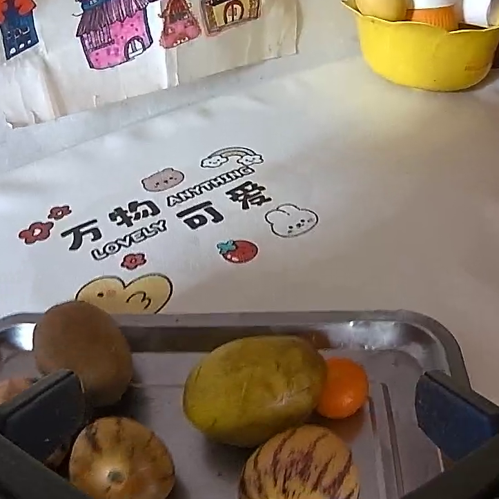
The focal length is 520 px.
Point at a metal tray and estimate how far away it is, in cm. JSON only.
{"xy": [388, 328], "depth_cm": 29.9}
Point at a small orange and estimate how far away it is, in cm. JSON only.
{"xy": [341, 388], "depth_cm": 25.5}
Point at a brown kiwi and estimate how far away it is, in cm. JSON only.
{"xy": [83, 352], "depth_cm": 26.1}
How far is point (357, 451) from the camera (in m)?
0.25
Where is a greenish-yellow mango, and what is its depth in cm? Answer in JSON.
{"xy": [254, 390], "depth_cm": 23.1}
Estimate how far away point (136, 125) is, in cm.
56.1
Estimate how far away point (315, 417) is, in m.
0.27
